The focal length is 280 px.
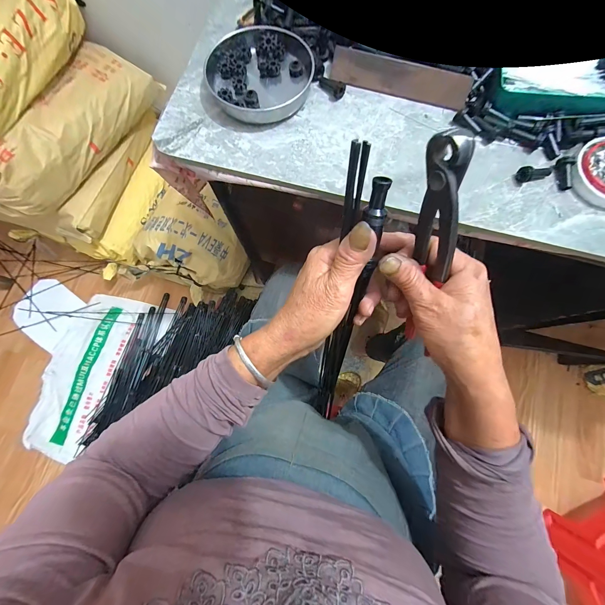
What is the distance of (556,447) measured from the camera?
3.355ft

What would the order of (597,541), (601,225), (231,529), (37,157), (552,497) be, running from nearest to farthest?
1. (231,529)
2. (601,225)
3. (37,157)
4. (597,541)
5. (552,497)

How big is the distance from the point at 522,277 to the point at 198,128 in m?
0.90

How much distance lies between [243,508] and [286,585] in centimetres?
7.3

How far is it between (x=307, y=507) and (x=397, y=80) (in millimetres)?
501

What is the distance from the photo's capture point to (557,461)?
40.17 inches

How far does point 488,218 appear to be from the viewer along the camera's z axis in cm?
33.8

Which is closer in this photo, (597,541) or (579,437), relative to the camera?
(597,541)

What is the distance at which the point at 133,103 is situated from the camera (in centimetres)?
94.2

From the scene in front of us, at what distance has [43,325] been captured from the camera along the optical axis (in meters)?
1.16

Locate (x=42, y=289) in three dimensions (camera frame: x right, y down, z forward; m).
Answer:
(-1.109, -0.054, 1.185)

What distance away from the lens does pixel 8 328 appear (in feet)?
3.80

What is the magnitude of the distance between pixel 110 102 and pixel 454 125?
3.416 feet

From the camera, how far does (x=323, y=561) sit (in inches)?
7.01

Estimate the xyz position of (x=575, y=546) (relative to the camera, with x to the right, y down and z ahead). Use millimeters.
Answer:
(865, 772, 880)

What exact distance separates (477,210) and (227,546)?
41.1 centimetres

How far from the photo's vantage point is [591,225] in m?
0.33

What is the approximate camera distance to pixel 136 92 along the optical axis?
0.94 metres

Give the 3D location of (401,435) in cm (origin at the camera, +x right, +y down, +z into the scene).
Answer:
(15.6, 20.9, 43.6)

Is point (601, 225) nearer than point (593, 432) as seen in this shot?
Yes

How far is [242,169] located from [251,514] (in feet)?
1.20

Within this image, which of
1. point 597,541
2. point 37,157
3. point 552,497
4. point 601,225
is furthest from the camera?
point 552,497
